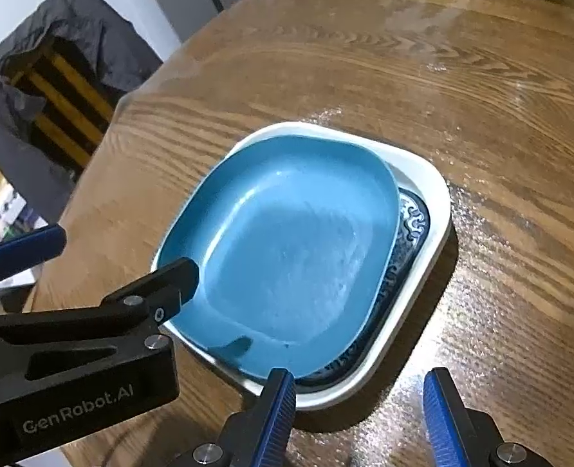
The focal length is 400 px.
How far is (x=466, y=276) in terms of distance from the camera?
0.189m

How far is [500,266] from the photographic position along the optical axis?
185 mm

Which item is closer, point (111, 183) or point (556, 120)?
point (556, 120)

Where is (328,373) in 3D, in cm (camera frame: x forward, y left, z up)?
(16.2, -1.7, -6.0)

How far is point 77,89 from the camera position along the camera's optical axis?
2.738 feet

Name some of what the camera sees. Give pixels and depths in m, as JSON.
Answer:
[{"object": "white dish", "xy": [427, 192], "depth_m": 0.195}, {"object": "blue plate", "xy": [287, 248], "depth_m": 0.218}]

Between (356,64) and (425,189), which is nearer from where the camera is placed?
(425,189)

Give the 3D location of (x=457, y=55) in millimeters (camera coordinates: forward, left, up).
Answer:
(280, -132, 150)

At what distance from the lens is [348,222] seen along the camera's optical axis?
208 millimetres

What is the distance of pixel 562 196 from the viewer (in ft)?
0.624

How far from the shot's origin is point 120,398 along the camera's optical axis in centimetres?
9.8

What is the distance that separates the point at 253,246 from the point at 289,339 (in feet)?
0.199

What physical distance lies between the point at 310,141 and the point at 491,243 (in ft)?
0.389

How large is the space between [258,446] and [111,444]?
19.7 centimetres

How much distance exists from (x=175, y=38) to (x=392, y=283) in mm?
2028

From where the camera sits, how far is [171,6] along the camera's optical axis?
1577mm

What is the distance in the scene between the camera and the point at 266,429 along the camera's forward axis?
88mm

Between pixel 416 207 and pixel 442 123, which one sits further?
pixel 442 123
